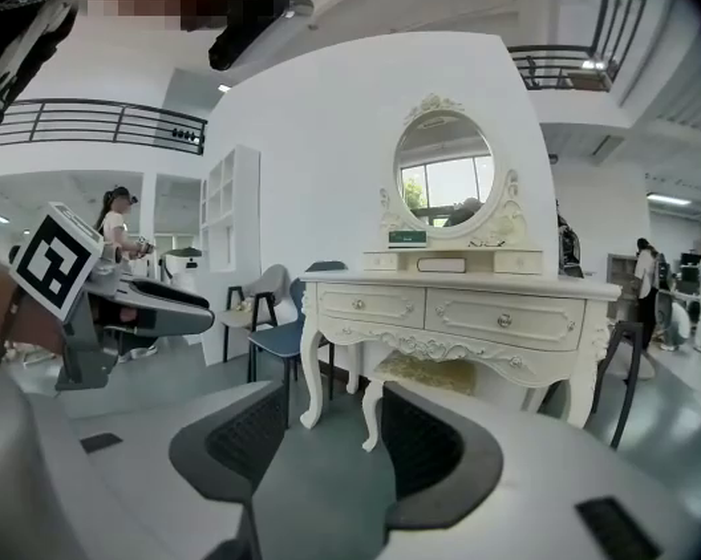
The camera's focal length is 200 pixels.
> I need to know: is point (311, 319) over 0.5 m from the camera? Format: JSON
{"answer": true}
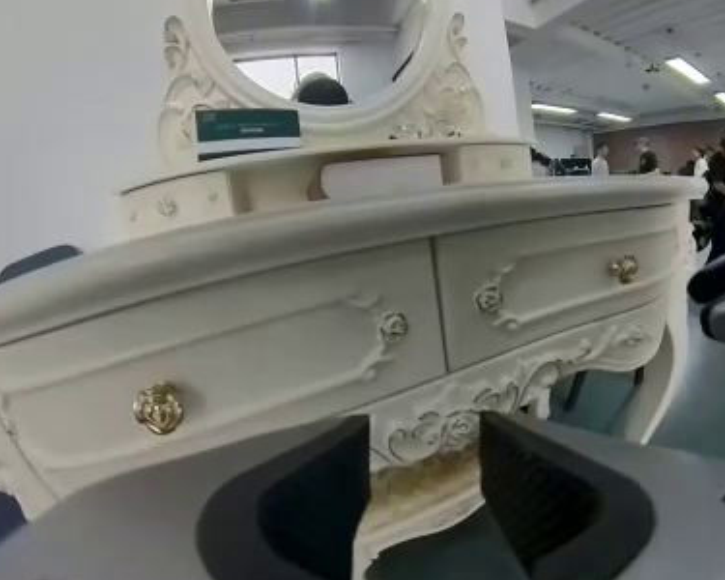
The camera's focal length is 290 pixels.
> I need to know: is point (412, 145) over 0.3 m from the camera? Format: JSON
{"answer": true}
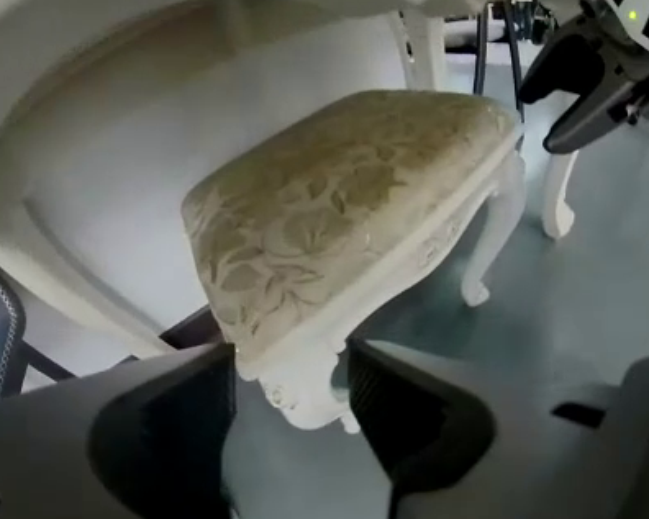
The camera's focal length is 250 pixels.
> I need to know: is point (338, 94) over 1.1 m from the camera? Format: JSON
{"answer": false}
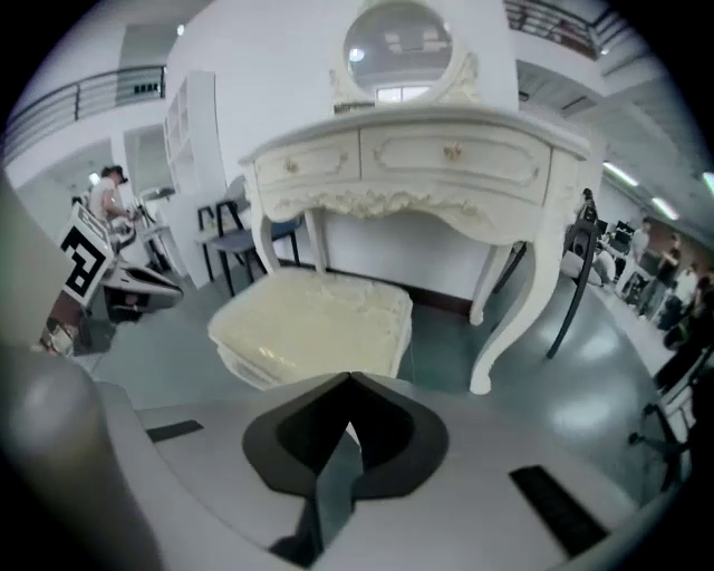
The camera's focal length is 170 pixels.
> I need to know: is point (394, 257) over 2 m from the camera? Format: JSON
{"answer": false}
